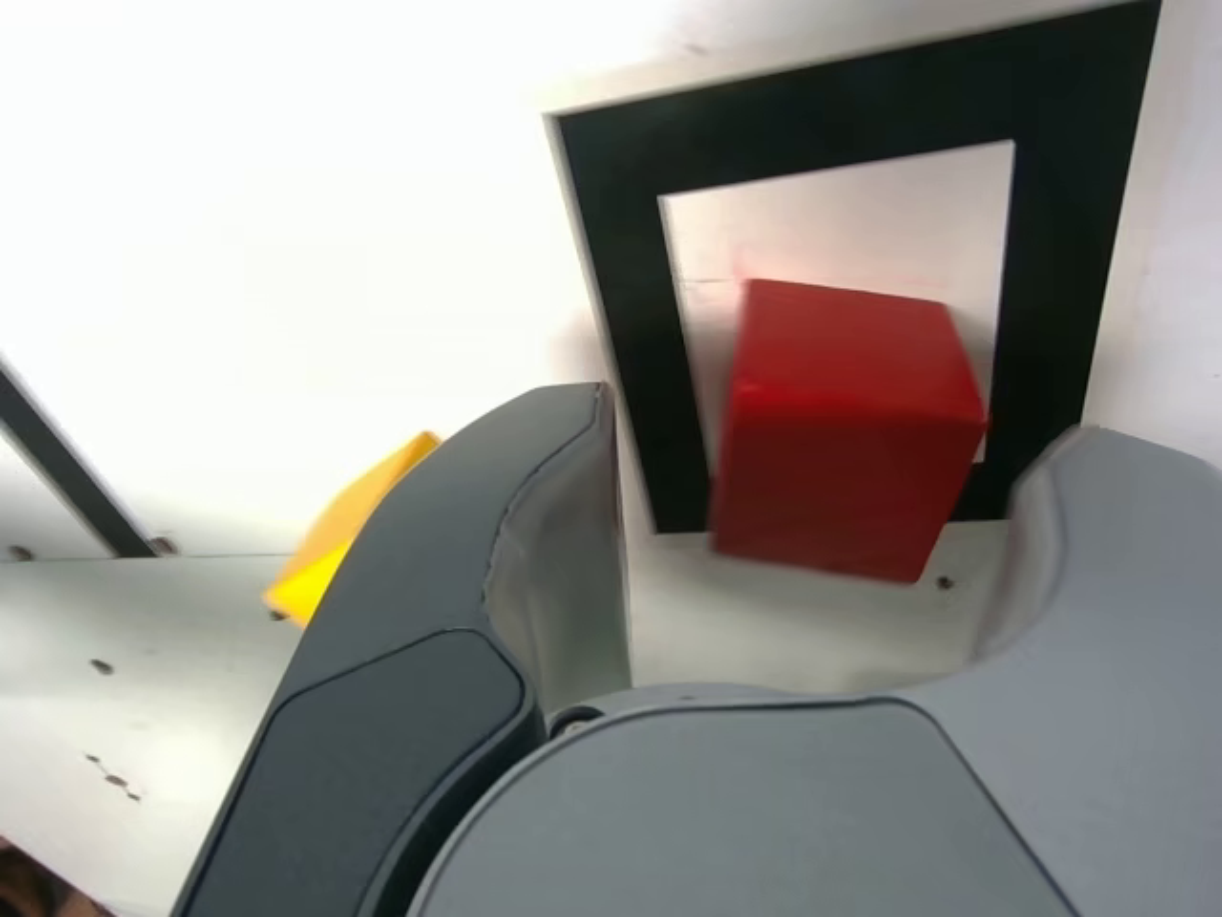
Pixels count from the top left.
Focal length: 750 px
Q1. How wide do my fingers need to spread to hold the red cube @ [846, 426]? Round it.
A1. 4cm

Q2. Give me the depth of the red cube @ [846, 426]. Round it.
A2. 12cm

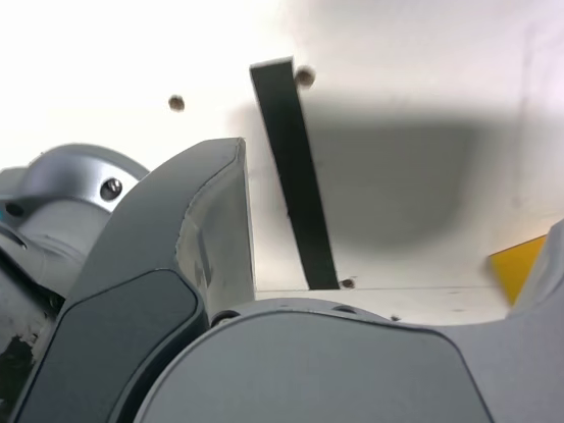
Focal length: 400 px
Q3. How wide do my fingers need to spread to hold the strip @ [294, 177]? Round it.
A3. 2cm

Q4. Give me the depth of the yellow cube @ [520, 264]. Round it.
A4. 21cm

